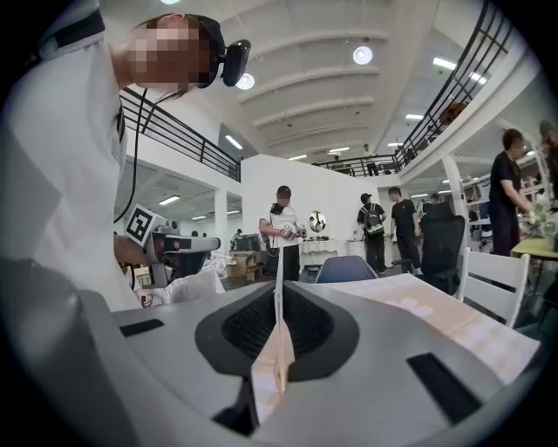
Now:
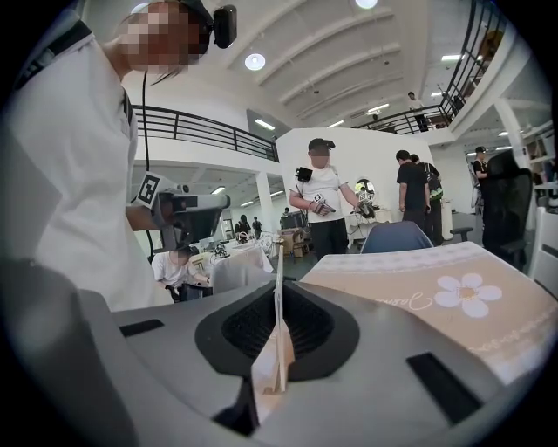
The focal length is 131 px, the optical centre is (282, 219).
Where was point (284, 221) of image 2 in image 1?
[238, 243]
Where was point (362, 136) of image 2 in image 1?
[321, 174]
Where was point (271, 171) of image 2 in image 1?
[232, 190]
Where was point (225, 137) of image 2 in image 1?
[193, 145]
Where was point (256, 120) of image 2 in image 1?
[227, 136]
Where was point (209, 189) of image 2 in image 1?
[164, 195]
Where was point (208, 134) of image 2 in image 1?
[177, 137]
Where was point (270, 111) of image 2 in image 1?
[243, 131]
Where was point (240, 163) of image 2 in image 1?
[202, 176]
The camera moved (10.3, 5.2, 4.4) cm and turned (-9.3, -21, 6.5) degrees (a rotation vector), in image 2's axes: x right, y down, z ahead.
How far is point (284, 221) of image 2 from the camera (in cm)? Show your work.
Same point in image 1: (238, 243)
Lens distortion: small
Corrected for the turn = (238, 243) rotated by (9.3, 21, -6.5) degrees = (289, 223)
Parallax in x = 289 - 284 = 5 px, too small to triangulate
Depth by eye ≈ 339.7 cm
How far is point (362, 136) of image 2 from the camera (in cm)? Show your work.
Same point in image 1: (321, 174)
Lens distortion: too large to triangulate
Depth by eye ≈ 252.0 cm
